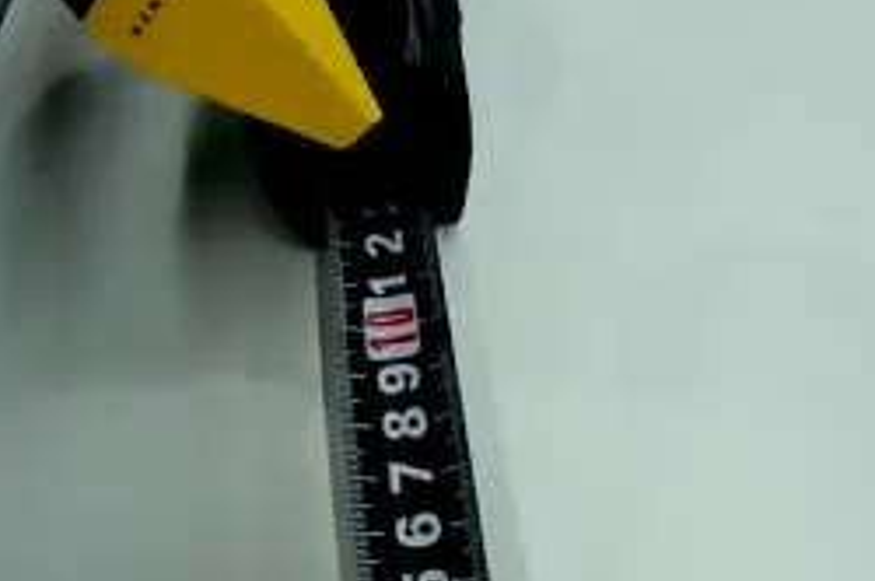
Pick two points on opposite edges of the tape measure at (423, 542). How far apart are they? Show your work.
Physical span ≈ 2.5 cm
Edge pixels: (344, 555), (482, 534)
Span in the image = √((482 − 344)² + (555 − 534)²) = 140 px
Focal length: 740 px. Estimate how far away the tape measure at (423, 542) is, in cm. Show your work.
Distance from the camera = focal length × physical span ÷ span in the image = 740 × 2.5 ÷ 140 = 13.2 cm
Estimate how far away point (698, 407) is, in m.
0.15
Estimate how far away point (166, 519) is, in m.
0.15
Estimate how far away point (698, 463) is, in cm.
14.2
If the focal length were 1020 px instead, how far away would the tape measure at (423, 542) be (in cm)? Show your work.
Distance from the camera = focal length × physical span ÷ span in the image = 1020 × 2.5 ÷ 140 = 18.2 cm
